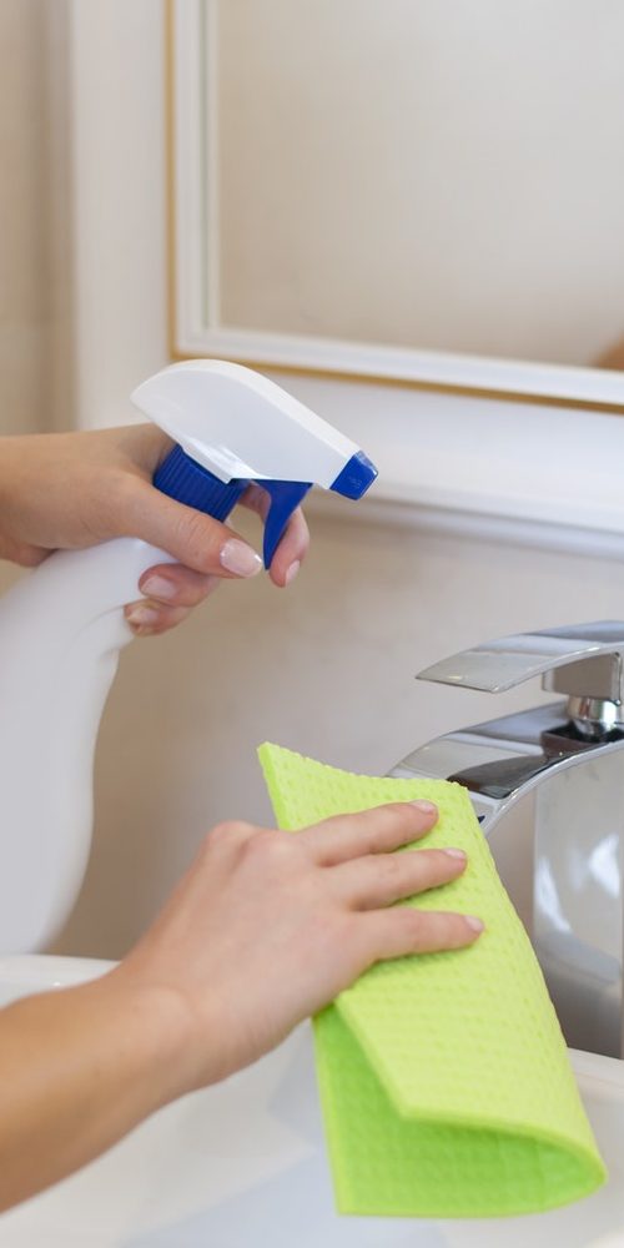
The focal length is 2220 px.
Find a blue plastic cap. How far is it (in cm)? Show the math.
Position in the image: (197, 486)
Edges: (160, 467), (235, 504)
Size in the image = √((235 − 160)² + (504 − 467)²) = 84 px
Actual size ≈ 3.6 cm
Distance from the camera = focal length × actual size / size in the image = 2220 × 3.6 / 84 = 95.1 cm
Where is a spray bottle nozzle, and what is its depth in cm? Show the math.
Position in the image: (245, 442)
Edges: (132, 394), (365, 492)
Size in the image = √((365 − 132)² + (492 − 394)²) = 253 px
Actual size ≈ 10.1 cm
Distance from the camera = focal length × actual size / size in the image = 2220 × 10.1 / 253 = 88.6 cm
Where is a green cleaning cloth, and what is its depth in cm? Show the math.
Position in the image: (443, 1041)
Edges: (365, 779), (492, 1213)
Size in the image = √((492 − 365)² + (1213 − 779)²) = 452 px
Actual size ≈ 16.3 cm
Distance from the camera = focal length × actual size / size in the image = 2220 × 16.3 / 452 = 80.1 cm
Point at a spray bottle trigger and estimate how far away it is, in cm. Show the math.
Position in the image: (280, 511)
Edges: (265, 567), (290, 481)
Size in the image = √((290 − 265)² + (567 − 481)²) = 90 px
Actual size ≈ 3.7 cm
Distance from the camera = focal length × actual size / size in the image = 2220 × 3.7 / 90 = 91.3 cm
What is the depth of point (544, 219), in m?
1.027
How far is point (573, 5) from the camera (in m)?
1.000
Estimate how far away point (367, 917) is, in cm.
80.7
